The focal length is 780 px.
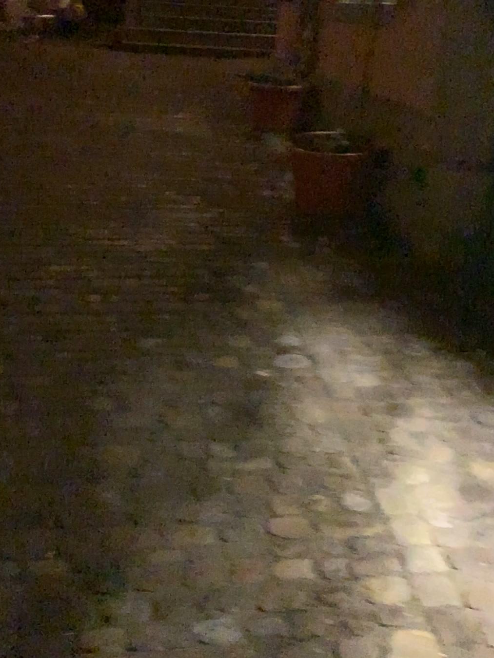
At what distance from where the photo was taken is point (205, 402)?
2502 mm

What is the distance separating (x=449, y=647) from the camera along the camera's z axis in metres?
1.67

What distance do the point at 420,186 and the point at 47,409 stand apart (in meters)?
2.09

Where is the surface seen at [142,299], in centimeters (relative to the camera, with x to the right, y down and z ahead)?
(-43, -12, 319)

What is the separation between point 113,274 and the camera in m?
3.41

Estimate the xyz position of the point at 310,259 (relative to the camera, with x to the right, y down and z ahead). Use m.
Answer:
(0.30, -0.33, 3.66)

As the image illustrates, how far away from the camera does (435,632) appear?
5.57 ft

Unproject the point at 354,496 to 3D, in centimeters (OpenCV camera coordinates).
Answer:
(29, 45, 210)

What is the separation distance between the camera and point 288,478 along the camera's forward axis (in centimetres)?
216

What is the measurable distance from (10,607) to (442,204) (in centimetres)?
260

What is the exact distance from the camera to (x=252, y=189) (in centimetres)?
464

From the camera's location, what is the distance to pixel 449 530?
1987 millimetres

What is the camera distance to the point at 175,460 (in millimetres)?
2221

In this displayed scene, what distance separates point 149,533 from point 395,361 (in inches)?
47.3

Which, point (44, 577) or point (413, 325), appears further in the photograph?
point (413, 325)

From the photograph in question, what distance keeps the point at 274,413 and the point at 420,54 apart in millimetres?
2160

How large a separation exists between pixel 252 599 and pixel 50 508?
59 cm

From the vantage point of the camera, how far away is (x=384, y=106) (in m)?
4.18

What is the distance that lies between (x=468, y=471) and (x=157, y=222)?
234cm
